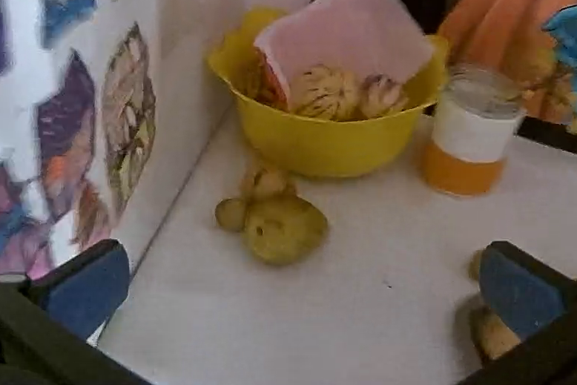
Q1. If you swept your gaze across the photo from one side edge to the other, which edge, left or right, should you start from to reach the white-and-orange cup as early as possible?
A1. right

Q2. Which side should I shove the white-and-orange cup from, right or left, so it slides out of the frame across the closer side edge?
A2. left

